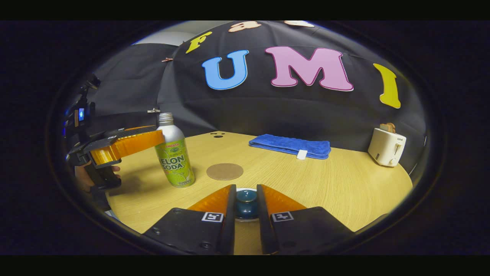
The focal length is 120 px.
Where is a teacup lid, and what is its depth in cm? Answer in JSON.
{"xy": [246, 203], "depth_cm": 11.1}
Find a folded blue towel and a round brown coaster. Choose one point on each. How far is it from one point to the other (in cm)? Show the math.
Folded blue towel: at (291, 146), depth ≈ 43.6 cm
Round brown coaster: at (224, 171), depth ≈ 30.4 cm
Gap in the image plane ≈ 24.9 cm
Depth gap = 43.6 − 30.4 = 13.2 cm
Total distance = √(gap in the image plane² + depth gap²) = √(24.9² + 13.2²) = 28.2 cm
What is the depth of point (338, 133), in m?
0.375
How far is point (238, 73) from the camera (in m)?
0.467
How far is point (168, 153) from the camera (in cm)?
17.2
